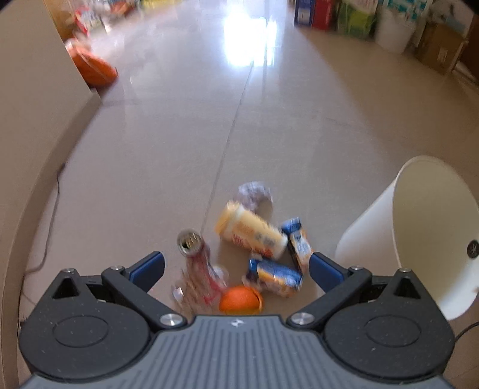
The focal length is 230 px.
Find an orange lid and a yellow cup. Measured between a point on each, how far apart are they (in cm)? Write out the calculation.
Orange lid: pixel (239, 301), depth ≈ 37.3 cm
Yellow cup: pixel (249, 230), depth ≈ 42.6 cm
Difference in the image plane ≈ 12.4 cm
Depth difference = 42.6 − 37.3 = 5.3 cm
Distance = √(difference in the image plane² + depth difference²) = √(12.4² + 5.3²) = 13.5 cm
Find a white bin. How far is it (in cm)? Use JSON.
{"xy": [418, 227], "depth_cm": 35.4}
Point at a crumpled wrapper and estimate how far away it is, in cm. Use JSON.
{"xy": [254, 195], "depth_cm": 50.1}
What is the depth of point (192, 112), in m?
0.645
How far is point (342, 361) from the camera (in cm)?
4.2
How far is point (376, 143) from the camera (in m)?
0.582
